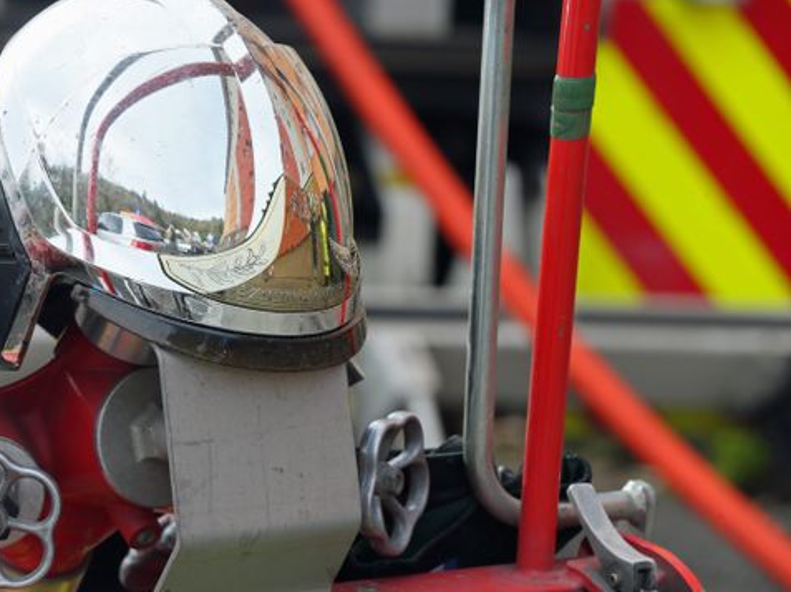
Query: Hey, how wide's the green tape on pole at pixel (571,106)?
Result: around 0.03 m
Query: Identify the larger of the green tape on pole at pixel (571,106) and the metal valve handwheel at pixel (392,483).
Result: the metal valve handwheel
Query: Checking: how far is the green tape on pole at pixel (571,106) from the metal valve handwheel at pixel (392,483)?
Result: around 0.29 m
